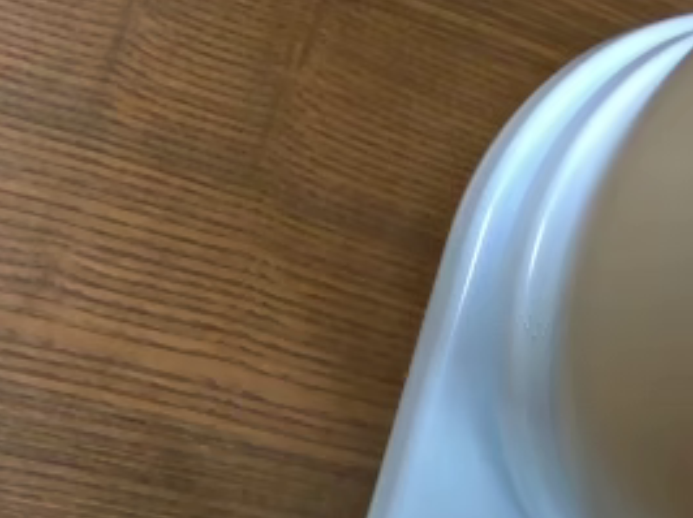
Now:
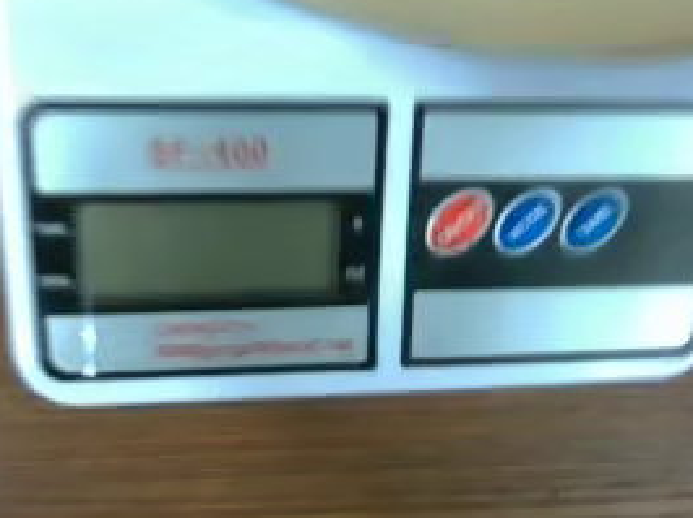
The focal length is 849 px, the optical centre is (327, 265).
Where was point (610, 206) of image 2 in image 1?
out of view
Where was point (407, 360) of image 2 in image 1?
out of view
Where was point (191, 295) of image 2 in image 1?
out of view
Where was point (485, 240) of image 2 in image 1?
out of view
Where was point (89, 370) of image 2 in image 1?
out of view
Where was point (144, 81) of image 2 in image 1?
out of view
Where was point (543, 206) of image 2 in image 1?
out of view
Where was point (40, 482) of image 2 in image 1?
out of view
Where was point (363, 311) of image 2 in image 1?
out of view
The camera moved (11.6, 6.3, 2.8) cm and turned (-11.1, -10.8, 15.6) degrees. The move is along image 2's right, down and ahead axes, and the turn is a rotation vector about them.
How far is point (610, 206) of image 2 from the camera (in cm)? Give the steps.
In image 1: out of view, so can't triangulate
Depth ≈ 17.4 cm
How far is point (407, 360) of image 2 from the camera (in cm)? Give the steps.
In image 1: out of view, so can't triangulate
Depth ≈ 17.8 cm
